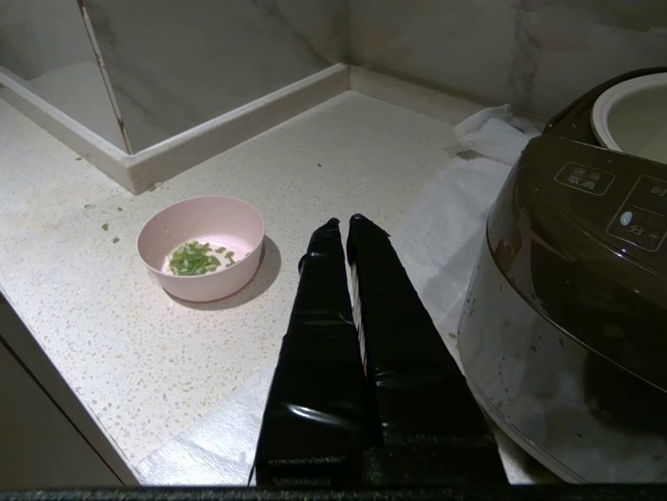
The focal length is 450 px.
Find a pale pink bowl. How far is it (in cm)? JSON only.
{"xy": [203, 277], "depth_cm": 37.8}
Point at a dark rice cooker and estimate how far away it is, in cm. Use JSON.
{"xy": [597, 293], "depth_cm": 17.6}
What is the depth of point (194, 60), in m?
0.539
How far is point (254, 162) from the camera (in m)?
0.592
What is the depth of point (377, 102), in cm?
71.8
